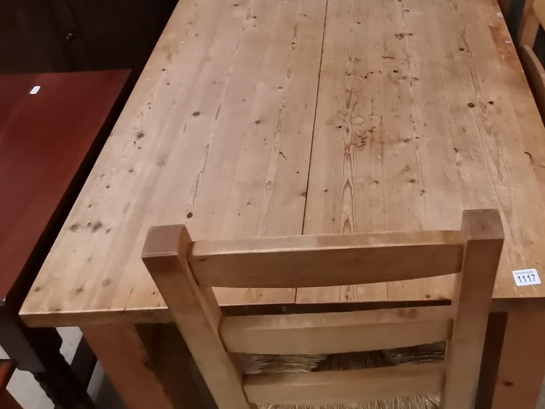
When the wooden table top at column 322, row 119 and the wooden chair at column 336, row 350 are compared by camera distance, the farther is the wooden table top.
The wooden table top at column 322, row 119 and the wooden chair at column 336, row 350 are 0.53 m apart.
